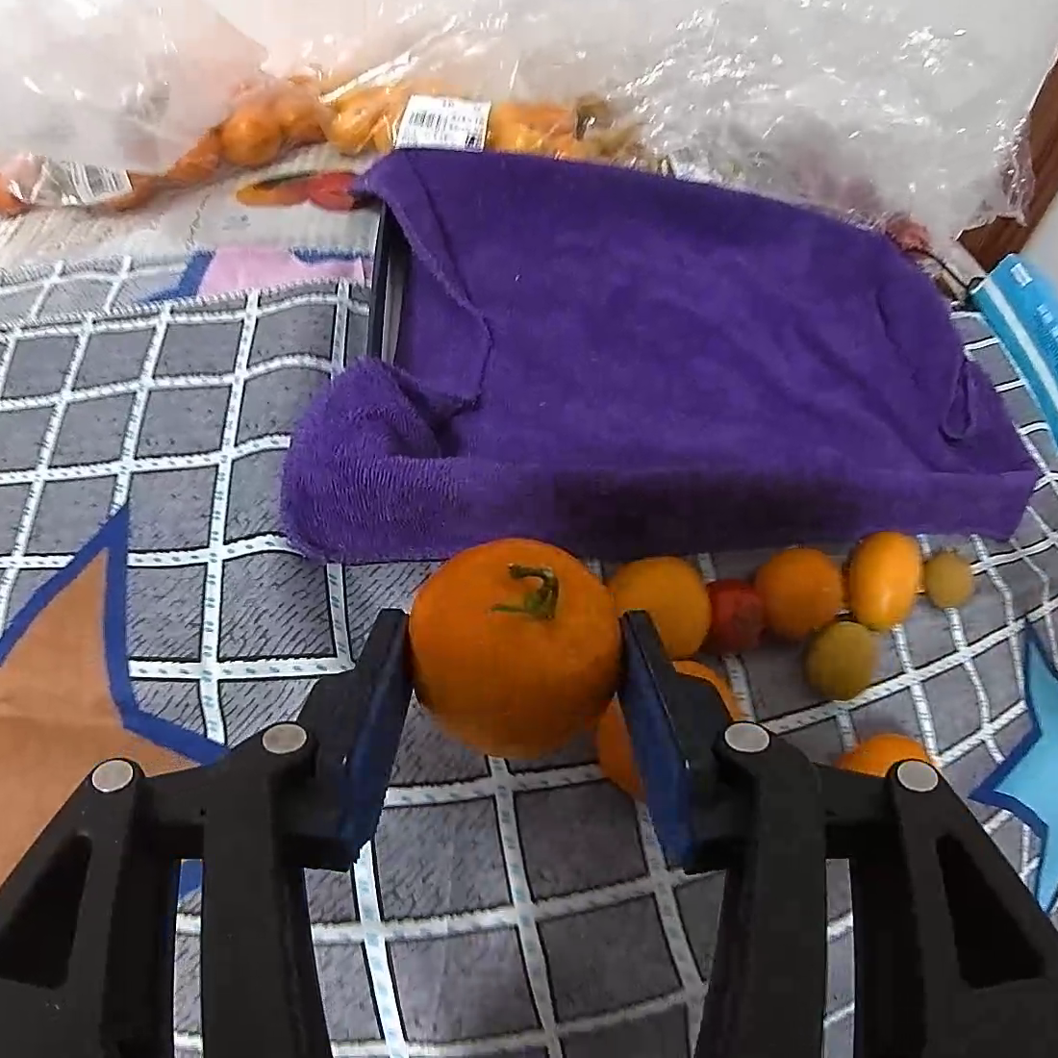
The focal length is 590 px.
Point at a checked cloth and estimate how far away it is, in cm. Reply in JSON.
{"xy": [139, 405], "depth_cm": 19.8}
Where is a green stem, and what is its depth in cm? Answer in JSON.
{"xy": [539, 597], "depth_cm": 10.1}
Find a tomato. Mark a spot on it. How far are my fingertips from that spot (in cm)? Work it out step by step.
Where the fingertips would meet: at (511, 630), depth ~ 13.1 cm
Tomato: at (515, 645), depth ~ 9.6 cm
Forward = object depth - fingertip depth = 9.6 - 13.1 = -3.5 cm
Right of the fingertips ~ 0.1 cm
Down from the fingertips ~ -0.6 cm
Total distance = sqrt(forward**2 + right**2 + down**2) = sqrt((-3.5)**2 + 0.1**2 + (-0.6)**2) = 3.6 cm
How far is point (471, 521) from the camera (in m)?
0.17
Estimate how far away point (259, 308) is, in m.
0.24
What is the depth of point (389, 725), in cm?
8.8
